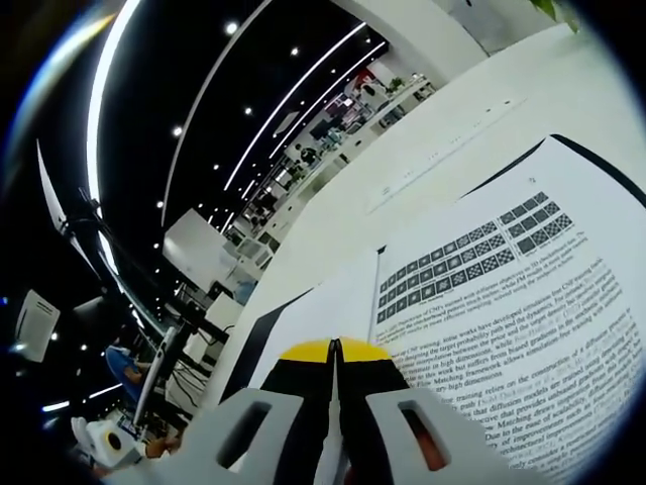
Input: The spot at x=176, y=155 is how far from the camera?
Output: roughly 237 cm
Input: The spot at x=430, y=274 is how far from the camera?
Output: roughly 13 cm
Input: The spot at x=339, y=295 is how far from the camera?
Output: roughly 21 cm
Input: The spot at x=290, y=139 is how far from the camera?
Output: roughly 528 cm
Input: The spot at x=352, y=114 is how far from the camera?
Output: roughly 416 cm
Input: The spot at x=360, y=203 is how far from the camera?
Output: roughly 37 cm
